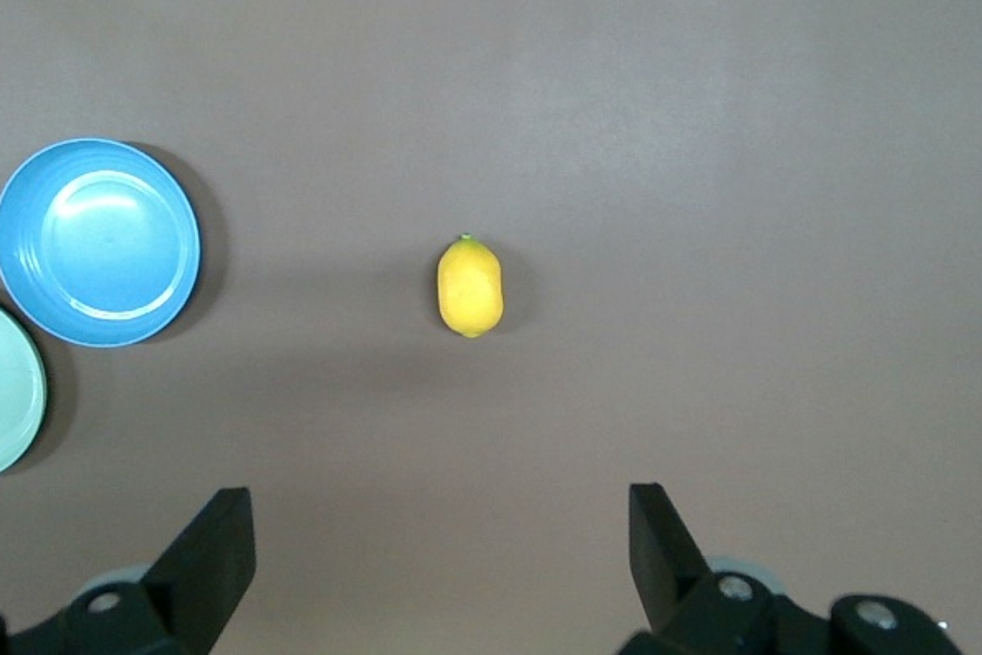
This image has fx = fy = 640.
<question>How far are the pincers' tips from the lemon? Roughly is fine.</question>
<answer>380 millimetres.</answer>
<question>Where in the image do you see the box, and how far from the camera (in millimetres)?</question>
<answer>Box not visible.</answer>
